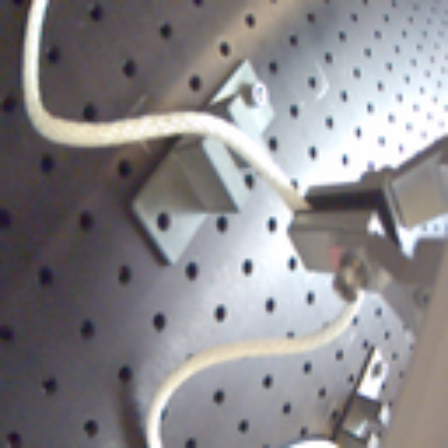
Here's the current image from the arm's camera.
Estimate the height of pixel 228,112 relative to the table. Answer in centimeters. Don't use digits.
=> three centimetres
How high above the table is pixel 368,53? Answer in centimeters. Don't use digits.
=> zero centimetres
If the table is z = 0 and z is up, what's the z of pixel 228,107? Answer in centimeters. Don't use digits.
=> three centimetres
